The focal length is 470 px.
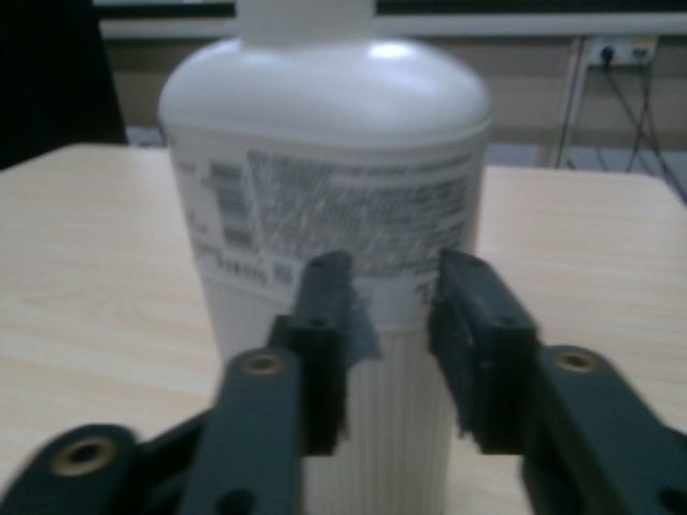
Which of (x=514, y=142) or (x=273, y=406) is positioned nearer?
(x=273, y=406)

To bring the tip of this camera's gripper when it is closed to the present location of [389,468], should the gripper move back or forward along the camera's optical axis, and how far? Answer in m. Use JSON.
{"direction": "forward", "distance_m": 0.040}

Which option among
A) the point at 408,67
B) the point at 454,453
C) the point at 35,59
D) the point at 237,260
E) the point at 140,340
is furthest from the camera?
the point at 35,59

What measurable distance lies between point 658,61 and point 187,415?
1.62 meters

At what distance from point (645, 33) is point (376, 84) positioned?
61.97 inches

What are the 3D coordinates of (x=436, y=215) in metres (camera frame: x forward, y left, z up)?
(0.109, -0.022, 0.010)

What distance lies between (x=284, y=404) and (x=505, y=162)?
1692 mm

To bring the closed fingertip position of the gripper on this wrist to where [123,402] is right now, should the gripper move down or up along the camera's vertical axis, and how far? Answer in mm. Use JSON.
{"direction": "down", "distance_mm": 75}

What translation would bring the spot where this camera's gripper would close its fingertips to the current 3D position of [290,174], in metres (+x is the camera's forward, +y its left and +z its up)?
(0.004, 0.024, 0.027)

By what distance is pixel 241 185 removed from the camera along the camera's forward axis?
0.12 metres

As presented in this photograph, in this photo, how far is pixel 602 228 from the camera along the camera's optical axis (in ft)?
1.36

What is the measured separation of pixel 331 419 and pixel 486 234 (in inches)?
14.17

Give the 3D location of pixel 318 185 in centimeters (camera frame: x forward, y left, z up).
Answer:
(11.4, 0.6, 1.8)

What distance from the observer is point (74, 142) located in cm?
148.1

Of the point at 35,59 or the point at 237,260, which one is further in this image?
the point at 35,59

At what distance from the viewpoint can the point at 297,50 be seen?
0.12m

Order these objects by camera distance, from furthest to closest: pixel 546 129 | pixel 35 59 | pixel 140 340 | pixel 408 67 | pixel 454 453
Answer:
pixel 546 129 → pixel 35 59 → pixel 140 340 → pixel 454 453 → pixel 408 67

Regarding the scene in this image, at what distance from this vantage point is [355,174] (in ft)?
0.36

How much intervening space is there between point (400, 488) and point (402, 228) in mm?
97

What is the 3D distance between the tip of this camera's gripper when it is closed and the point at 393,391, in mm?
32

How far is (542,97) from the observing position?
148.0 cm

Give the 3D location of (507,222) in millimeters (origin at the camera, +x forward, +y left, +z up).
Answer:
(431, -153, 33)

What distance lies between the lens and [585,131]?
1.50 m

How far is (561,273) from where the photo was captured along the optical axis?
0.36m

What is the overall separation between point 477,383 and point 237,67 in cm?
9.2

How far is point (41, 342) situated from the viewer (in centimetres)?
31.1

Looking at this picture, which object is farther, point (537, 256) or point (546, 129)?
point (546, 129)
